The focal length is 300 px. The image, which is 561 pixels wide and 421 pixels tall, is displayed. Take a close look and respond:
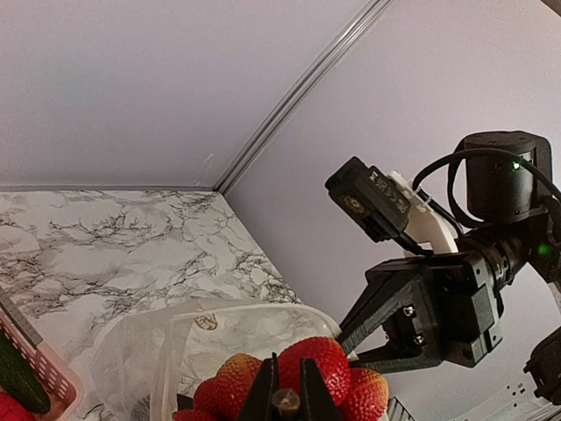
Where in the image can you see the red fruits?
[317, 361]

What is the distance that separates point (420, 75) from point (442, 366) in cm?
66.0

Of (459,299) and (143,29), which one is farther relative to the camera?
(143,29)

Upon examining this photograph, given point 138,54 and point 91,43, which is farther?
point 138,54

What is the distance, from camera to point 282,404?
66 mm

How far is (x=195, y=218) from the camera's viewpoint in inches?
24.90

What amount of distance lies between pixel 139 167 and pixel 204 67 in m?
0.245

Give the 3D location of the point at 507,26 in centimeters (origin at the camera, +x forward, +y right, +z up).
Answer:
(44.3, 49.9, 42.8)

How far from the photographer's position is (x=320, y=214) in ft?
2.270

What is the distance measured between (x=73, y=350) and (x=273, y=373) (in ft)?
1.111

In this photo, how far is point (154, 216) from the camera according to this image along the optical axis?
0.548 m

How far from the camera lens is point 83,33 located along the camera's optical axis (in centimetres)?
28.1

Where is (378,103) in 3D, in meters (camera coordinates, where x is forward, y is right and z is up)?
(0.610, 0.207, 0.254)

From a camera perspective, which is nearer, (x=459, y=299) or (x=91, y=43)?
(x=459, y=299)

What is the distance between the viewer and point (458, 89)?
0.520 metres

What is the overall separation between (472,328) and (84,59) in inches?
20.30

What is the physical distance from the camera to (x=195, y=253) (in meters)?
0.556

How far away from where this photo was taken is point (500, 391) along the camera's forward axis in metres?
0.312
